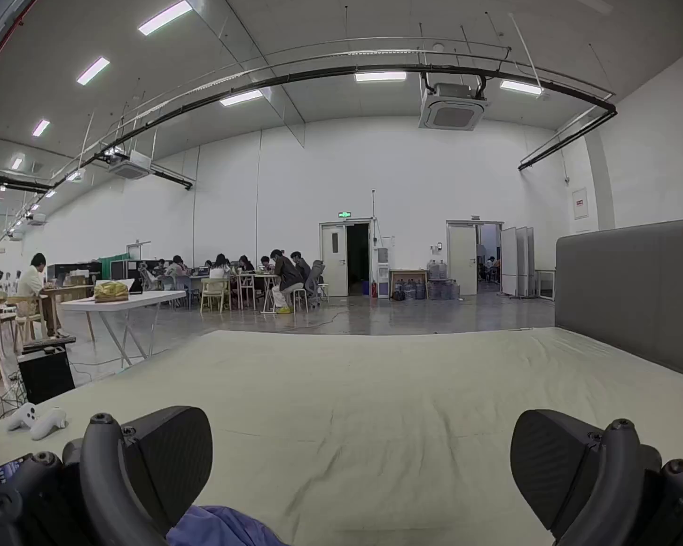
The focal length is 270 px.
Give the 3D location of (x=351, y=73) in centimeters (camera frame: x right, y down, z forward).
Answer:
(8.7, -298.1, 328.1)

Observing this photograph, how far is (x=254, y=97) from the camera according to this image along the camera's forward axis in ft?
18.464

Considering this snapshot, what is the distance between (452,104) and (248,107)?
5.613 m

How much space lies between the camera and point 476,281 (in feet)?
22.814

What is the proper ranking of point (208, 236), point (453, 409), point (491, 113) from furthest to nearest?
1. point (208, 236)
2. point (491, 113)
3. point (453, 409)

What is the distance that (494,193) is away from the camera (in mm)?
6761

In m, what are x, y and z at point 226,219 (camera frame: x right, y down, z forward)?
(-3.648, -1.696, 7.933)

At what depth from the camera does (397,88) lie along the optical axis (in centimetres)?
571.3

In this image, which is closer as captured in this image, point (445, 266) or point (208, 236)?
point (445, 266)

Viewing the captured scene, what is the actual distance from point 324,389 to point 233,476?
40.0 cm

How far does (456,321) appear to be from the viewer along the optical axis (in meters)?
4.054

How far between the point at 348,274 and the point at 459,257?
3220 millimetres

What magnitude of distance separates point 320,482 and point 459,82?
727.6 cm

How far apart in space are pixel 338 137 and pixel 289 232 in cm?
320.1

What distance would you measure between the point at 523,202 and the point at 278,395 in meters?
8.525

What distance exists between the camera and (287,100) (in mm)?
6004

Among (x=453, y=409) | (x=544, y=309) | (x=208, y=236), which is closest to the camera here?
(x=453, y=409)

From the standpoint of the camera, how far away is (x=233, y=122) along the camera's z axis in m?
6.999

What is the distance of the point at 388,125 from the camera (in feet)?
23.431

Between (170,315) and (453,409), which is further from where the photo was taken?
(170,315)

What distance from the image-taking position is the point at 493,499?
25.6 centimetres

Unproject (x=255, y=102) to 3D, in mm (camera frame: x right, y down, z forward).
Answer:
(-2405, -4619, 6136)

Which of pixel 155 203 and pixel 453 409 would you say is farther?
pixel 155 203
